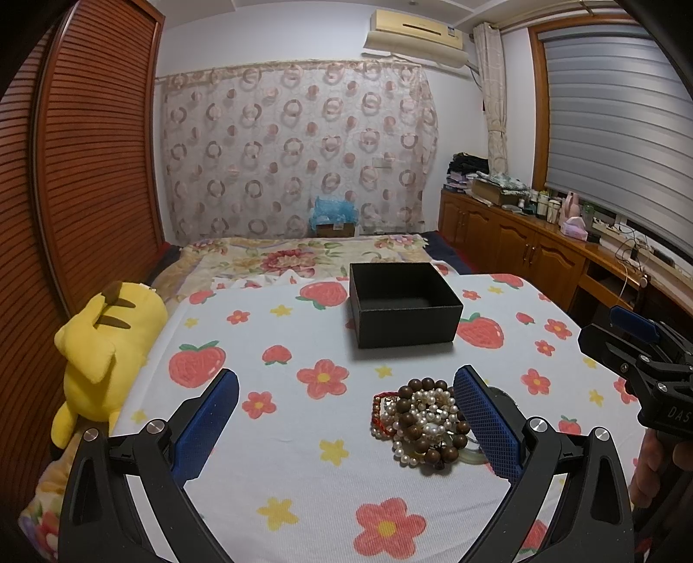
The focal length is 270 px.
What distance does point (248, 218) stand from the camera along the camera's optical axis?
6.665 ft

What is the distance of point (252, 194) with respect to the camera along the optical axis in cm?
194.0

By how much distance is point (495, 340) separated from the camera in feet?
1.07

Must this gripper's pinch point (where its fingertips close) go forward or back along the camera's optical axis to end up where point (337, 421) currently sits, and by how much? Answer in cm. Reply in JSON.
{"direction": "forward", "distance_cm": 10.0}

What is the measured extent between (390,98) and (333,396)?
7.476ft

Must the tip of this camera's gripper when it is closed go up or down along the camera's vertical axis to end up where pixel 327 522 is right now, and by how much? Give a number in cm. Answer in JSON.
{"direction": "down", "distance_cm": 13.5}

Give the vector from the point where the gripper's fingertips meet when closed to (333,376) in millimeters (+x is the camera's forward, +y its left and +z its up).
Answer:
(150, 14, -55)

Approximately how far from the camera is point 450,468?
18.1 cm

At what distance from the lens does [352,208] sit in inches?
82.67

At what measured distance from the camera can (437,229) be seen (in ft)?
7.82

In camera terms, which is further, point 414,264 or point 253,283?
point 253,283

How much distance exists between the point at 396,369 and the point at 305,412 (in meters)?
0.11

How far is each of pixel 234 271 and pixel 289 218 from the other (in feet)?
3.62

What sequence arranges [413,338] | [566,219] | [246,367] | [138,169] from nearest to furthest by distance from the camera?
[246,367]
[413,338]
[138,169]
[566,219]

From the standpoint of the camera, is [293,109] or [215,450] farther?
[293,109]

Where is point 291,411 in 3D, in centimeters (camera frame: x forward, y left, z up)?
(23.9, 5.4, -11.3)

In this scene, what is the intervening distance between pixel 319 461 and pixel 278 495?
0.156ft

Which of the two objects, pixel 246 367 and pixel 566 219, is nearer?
pixel 246 367

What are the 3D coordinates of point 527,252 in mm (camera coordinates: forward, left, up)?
(1312, -1083, 254)

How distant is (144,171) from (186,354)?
3.684 feet

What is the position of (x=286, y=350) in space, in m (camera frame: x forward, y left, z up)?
(0.315, 0.072, -0.068)

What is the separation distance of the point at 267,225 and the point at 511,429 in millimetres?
2236

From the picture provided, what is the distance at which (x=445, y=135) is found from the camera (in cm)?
193.5

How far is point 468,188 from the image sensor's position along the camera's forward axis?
1.85m

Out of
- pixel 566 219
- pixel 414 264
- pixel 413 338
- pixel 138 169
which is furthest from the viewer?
pixel 566 219

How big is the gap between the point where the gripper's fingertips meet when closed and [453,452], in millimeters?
137

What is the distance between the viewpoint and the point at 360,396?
0.26m
